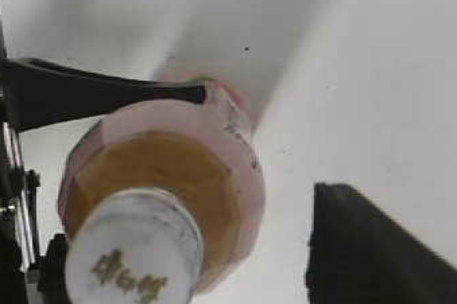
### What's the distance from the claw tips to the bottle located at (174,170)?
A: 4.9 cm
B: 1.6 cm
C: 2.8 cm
A: 4.9 cm

